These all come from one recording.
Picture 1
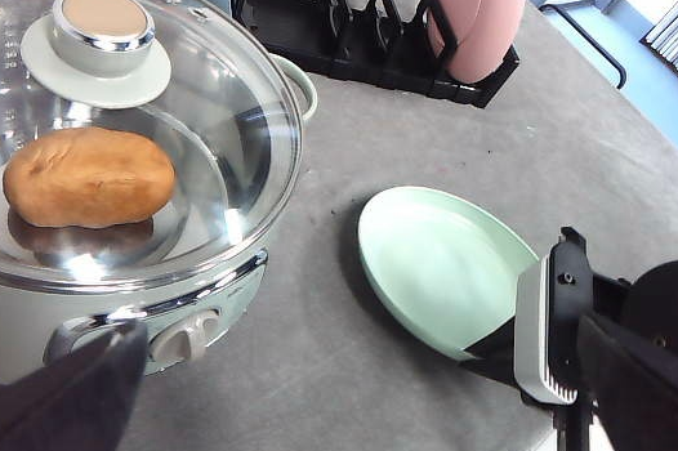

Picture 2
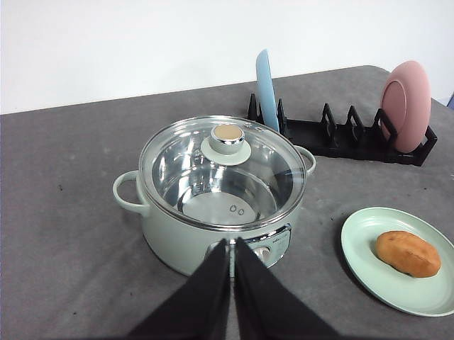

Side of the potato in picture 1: left.
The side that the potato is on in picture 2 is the right.
